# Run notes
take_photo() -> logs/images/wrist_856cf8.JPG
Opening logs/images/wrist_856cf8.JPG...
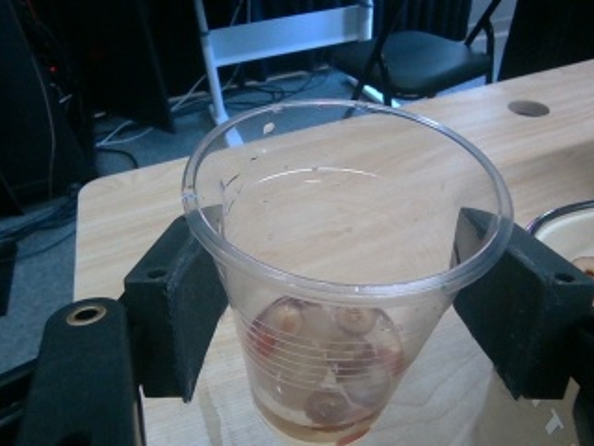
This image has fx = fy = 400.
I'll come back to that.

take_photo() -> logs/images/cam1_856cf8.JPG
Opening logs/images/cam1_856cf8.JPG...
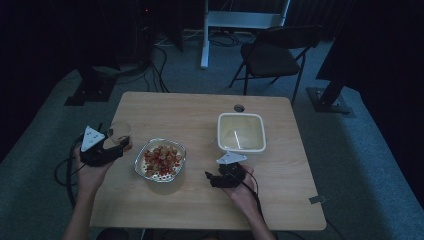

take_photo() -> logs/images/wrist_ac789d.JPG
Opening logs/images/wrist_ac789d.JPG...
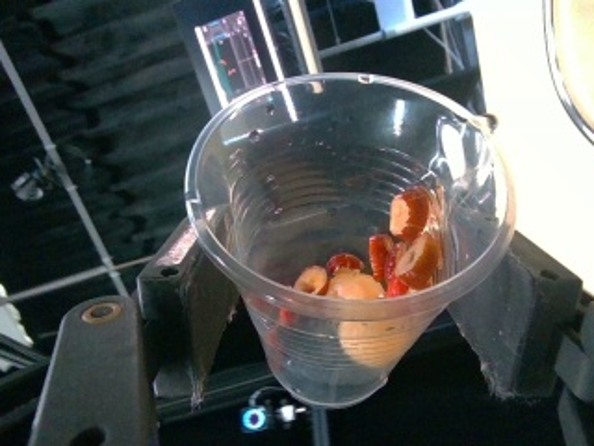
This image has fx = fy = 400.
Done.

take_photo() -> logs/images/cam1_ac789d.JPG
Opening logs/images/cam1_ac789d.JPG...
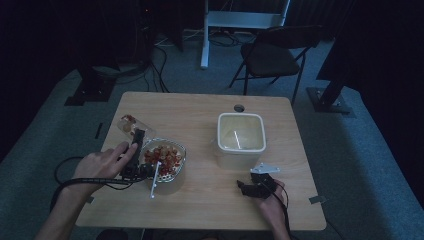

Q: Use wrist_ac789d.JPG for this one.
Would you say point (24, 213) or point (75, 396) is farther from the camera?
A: point (24, 213)
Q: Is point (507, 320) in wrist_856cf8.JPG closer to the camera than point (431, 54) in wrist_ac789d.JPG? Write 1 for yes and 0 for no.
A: 1
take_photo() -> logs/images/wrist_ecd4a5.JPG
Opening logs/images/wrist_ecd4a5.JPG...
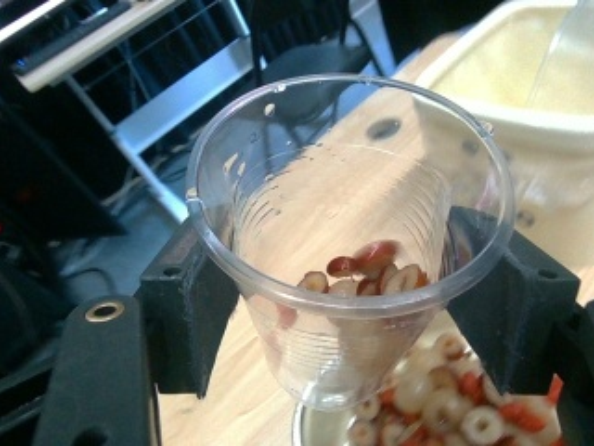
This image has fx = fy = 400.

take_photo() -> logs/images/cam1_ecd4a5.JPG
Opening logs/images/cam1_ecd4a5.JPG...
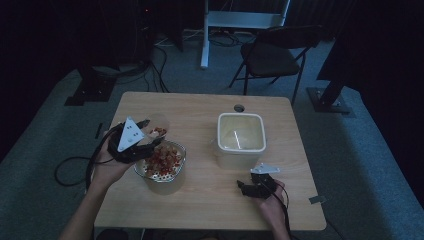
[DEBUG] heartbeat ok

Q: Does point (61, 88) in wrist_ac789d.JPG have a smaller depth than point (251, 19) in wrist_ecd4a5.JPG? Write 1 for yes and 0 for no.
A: 0
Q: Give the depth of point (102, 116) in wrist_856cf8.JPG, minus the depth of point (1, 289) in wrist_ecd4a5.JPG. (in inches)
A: 30.9
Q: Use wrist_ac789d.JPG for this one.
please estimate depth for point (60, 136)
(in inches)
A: 82.3
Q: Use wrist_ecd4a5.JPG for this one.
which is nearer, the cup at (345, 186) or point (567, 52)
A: cup at (345, 186)
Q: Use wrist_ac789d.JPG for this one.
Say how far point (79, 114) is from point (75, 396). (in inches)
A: 92.1
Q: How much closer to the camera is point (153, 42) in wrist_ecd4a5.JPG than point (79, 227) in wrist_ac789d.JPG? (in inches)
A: 15.2
